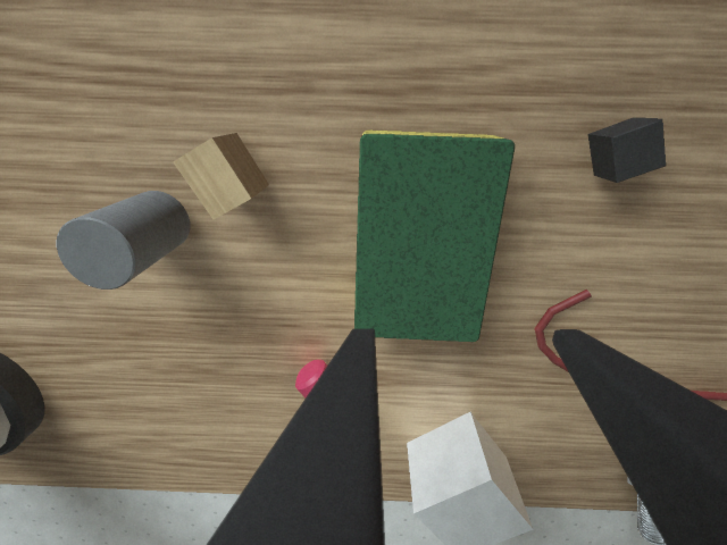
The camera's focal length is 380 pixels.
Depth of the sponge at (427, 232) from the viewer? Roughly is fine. approx. 18 centimetres
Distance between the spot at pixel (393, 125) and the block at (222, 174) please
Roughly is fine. approx. 9 centimetres
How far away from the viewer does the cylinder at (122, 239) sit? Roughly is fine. approx. 16 centimetres
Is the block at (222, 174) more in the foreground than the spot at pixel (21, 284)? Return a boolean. true
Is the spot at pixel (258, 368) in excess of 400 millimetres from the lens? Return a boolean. false
